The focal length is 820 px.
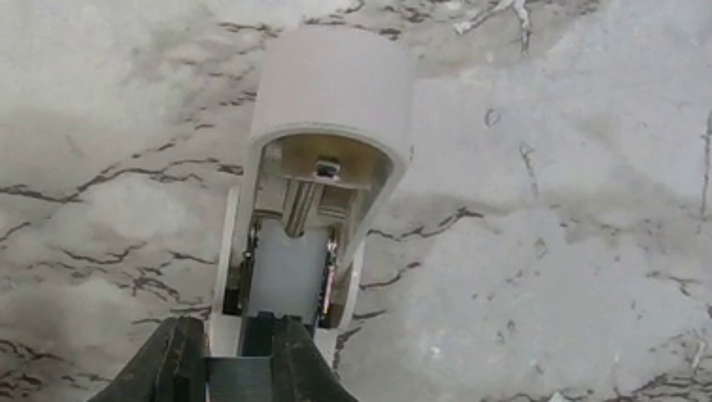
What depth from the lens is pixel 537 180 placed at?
183 millimetres

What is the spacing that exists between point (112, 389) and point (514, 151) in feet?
0.352

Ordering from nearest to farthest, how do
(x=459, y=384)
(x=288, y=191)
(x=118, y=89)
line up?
(x=288, y=191), (x=118, y=89), (x=459, y=384)

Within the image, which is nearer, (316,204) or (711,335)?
(316,204)

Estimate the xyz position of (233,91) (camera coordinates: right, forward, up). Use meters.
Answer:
(-0.026, 0.172, 0.023)

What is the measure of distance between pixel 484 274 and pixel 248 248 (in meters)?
0.061

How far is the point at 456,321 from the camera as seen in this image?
0.612 ft

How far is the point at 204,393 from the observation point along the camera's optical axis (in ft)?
0.448

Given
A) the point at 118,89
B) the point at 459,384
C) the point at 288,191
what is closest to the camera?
the point at 288,191

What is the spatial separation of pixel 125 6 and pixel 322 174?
71 mm

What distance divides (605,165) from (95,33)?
4.41 inches

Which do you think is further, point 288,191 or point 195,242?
point 195,242

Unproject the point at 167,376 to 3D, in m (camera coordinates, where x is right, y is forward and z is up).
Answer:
(-0.026, 0.109, -0.024)

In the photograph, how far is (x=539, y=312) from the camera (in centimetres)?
18.8

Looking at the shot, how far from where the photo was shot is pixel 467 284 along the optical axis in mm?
185

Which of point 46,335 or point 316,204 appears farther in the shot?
point 46,335

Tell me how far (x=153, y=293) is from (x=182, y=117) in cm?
3.9

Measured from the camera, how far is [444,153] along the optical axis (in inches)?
7.07

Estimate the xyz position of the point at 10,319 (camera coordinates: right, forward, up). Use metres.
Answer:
(-0.078, 0.176, -0.027)

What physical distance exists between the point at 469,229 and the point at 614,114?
0.039 m

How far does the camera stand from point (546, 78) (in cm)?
17.9

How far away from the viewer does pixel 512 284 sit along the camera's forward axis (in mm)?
186

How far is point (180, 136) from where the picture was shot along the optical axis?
0.566 feet
